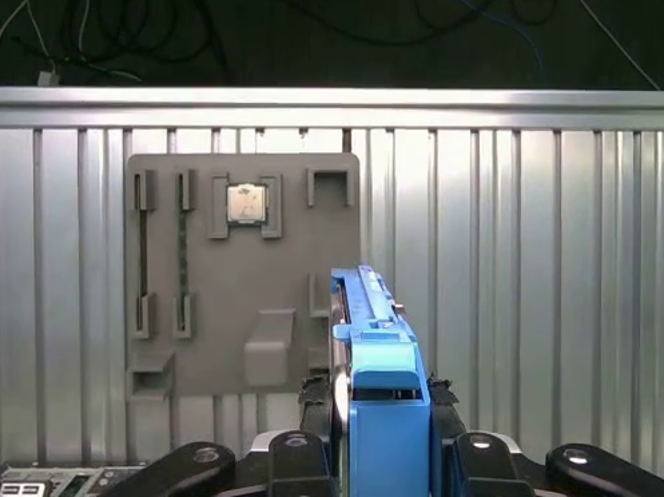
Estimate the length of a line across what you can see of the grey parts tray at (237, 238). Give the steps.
Physical size ≈ 21.2 cm
Edge pixels: (242, 155), (242, 392)
Size in pixels = 392 − 155 = 237 px
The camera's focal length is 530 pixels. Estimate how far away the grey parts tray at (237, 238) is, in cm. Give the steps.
Distance from the camera = focal length × physical size ÷ size in pixels = 530 × 21.2 ÷ 237 = 47.4 cm
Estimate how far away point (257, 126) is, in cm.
47.8
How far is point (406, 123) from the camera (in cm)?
48.6
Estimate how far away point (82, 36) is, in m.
1.272
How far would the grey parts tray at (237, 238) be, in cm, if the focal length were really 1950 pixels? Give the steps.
Distance from the camera = focal length × physical size ÷ size in pixels = 1950 × 21.2 ÷ 237 = 174.4 cm
